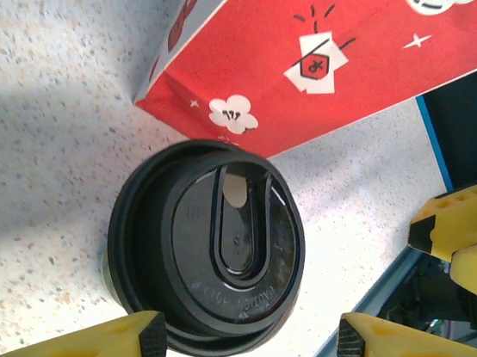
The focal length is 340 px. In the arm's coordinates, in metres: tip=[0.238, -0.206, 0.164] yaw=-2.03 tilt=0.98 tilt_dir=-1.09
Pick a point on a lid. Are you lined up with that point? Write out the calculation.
Lid: at (207, 245)
Where the gripper would land if lowered vertically: (195, 322)
Offset right in the image ~ 0.003 m
Offset up in the image ~ 0.027 m
Image right, in the arm's axes = (cos(yaw), sin(yaw)) = (cos(-2.03), sin(-2.03)) = (-0.443, -0.896)
Image up, in the arm's axes = (-sin(yaw), cos(yaw)) = (0.896, -0.443)
Move = offset right * image right + offset up * image up = 0.003 * (-0.443, -0.896) + 0.027 * (0.896, -0.443) = (0.023, -0.015) m
Goal = tip + move = (0.238, -0.206) + (0.023, -0.015) = (0.261, -0.221) m
Length of the move = sqrt(0.023**2 + (-0.015)**2) = 0.027 m
Lined up (within 0.02 m)? 0.027 >= 0.02, so no
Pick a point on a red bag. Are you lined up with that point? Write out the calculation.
Red bag: at (314, 59)
Where the gripper would land if lowered vertically: (195, 322)
Offset right in the image ~ 0.065 m
Offset up in the image ~ 0.135 m
Image right, in the arm's axes = (cos(yaw), sin(yaw)) = (cos(-2.03), sin(-2.03)) = (-0.443, -0.896)
Image up, in the arm's axes = (-sin(yaw), cos(yaw)) = (0.896, -0.443)
Move = offset right * image right + offset up * image up = 0.065 * (-0.443, -0.896) + 0.135 * (0.896, -0.443) = (0.092, -0.118) m
Goal = tip + move = (0.238, -0.206) + (0.092, -0.118) = (0.330, -0.324) m
Length of the move = sqrt(0.092**2 + (-0.118)**2) = 0.150 m
Lined up (within 0.02 m)? 0.150 >= 0.02, so no
